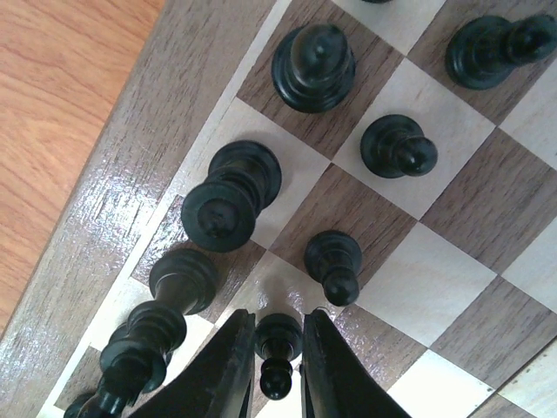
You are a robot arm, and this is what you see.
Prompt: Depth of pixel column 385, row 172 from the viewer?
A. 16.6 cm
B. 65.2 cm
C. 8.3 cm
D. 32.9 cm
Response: C

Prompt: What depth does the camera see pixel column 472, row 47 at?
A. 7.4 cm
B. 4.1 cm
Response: A

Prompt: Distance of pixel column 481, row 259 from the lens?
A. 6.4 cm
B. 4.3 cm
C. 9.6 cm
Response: C

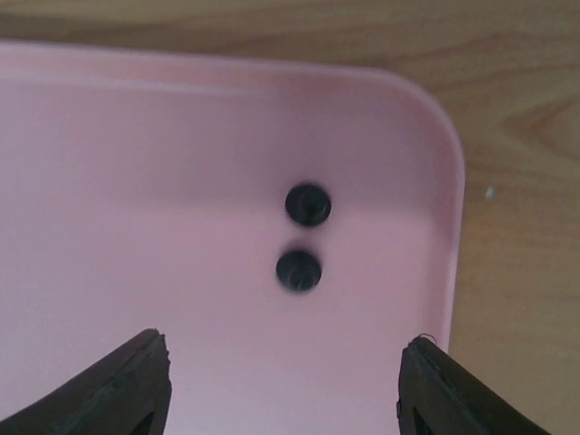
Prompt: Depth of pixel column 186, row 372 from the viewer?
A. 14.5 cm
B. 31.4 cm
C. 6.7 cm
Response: A

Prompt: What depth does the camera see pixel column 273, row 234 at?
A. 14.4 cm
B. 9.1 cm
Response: A

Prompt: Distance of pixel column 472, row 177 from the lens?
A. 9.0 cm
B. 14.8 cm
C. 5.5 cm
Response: B

